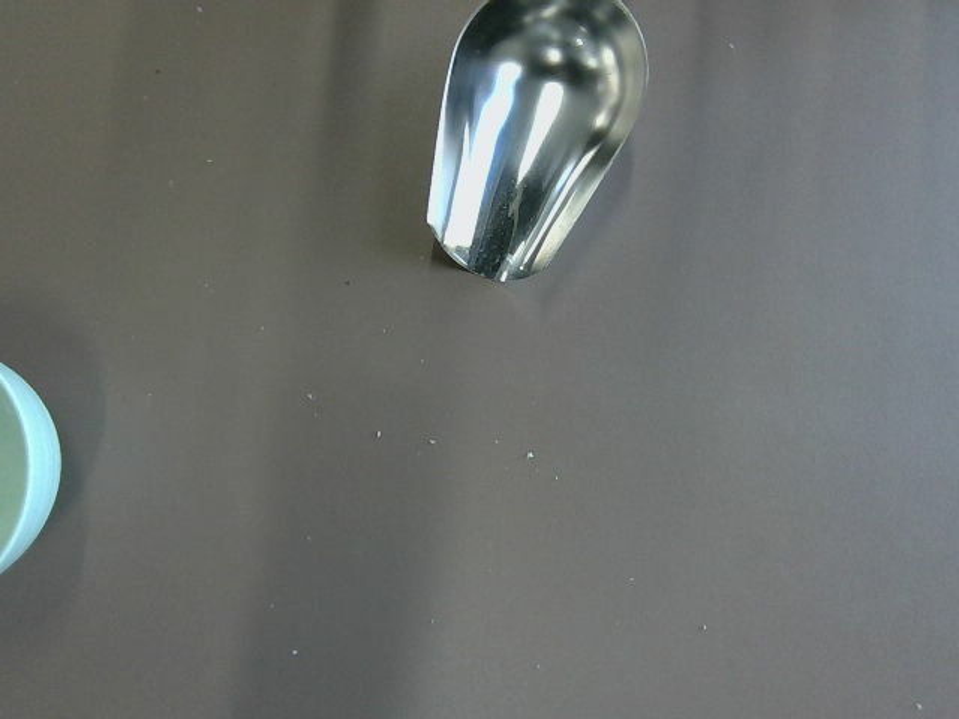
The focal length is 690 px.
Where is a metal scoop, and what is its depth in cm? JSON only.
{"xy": [547, 74], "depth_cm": 35.6}
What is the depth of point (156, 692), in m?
0.365
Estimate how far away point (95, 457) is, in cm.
37.9
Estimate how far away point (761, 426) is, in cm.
35.4
